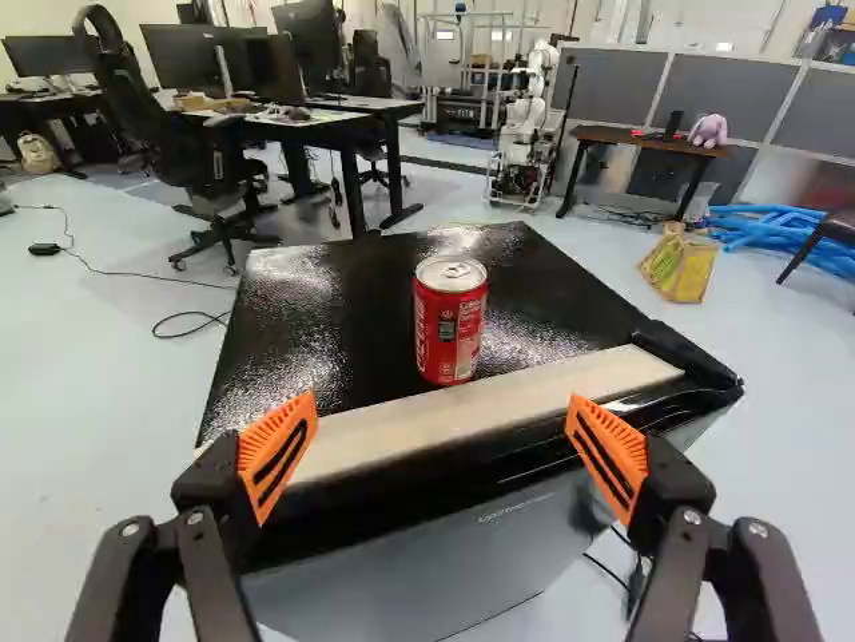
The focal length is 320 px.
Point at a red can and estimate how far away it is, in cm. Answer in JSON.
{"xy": [449, 284], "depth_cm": 23.2}
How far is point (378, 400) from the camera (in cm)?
28.5
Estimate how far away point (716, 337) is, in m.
1.618
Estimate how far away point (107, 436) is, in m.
1.059
